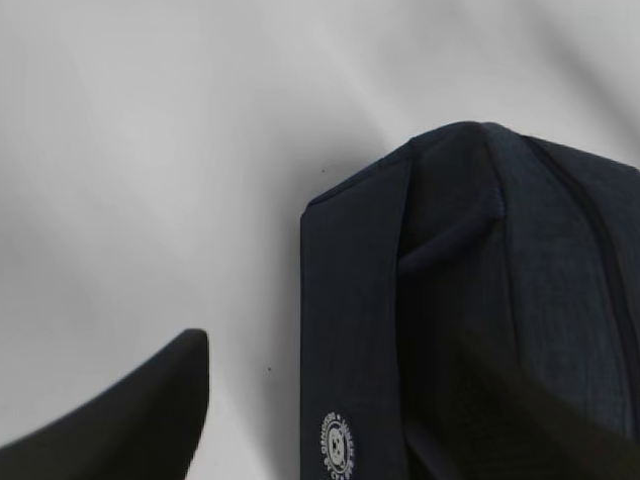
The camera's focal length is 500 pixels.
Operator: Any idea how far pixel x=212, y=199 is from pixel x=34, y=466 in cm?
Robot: ~27.2 cm
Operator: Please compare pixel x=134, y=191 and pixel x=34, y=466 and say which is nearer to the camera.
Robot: The nearer one is pixel x=34, y=466.
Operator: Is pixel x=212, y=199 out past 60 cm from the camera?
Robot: no
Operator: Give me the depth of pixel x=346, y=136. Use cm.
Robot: 37.0 cm from the camera.
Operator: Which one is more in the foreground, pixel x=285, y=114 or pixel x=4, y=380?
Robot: Pixel x=4, y=380 is closest.
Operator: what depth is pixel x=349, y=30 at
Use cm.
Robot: Depth: 39.7 cm.
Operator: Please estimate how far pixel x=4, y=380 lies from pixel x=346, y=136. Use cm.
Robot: 26.1 cm
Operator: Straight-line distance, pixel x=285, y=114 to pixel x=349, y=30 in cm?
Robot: About 9.9 cm.
